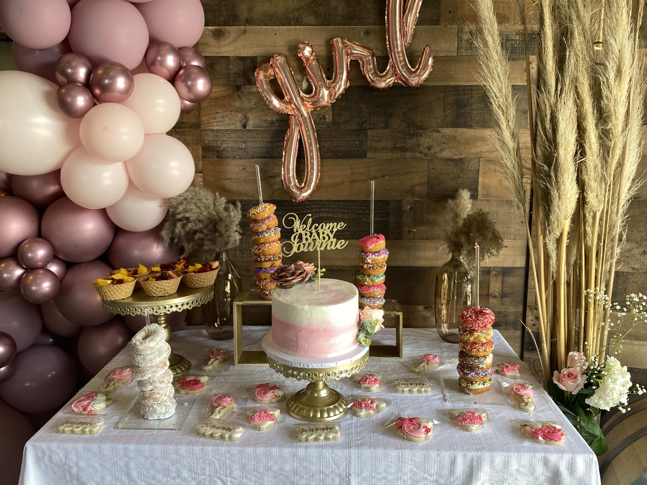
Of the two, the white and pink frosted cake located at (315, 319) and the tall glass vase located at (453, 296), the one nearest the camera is the white and pink frosted cake.
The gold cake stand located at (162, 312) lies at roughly 152 centimetres from the camera.
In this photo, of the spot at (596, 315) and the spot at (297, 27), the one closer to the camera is the spot at (596, 315).
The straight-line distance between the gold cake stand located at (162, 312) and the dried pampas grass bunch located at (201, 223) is 29 centimetres.
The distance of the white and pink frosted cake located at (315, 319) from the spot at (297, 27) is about 91 centimetres.
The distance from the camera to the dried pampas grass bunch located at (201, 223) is 169 centimetres.
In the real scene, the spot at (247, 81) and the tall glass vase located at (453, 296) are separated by 87 centimetres, point to point.
